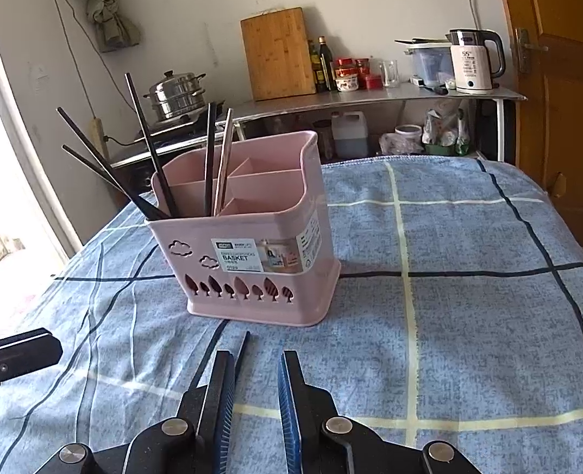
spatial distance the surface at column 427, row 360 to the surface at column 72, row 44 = 71.8 in
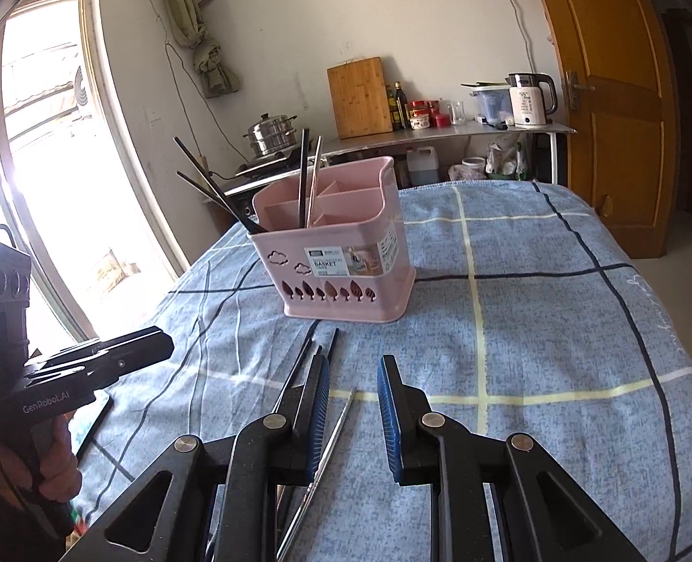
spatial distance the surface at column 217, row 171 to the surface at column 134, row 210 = 21.6 in
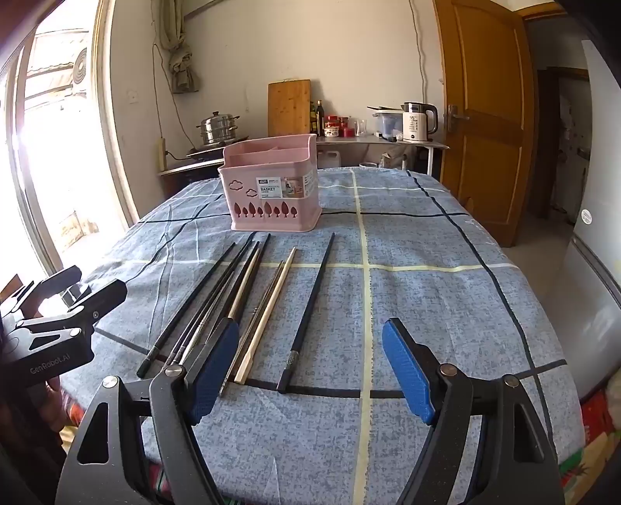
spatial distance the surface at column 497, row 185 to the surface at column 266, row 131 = 68.2 in
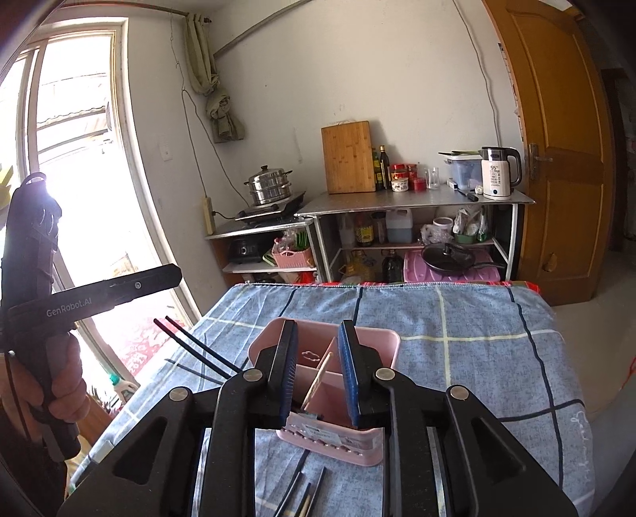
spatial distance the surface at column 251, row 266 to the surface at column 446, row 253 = 45.4 in
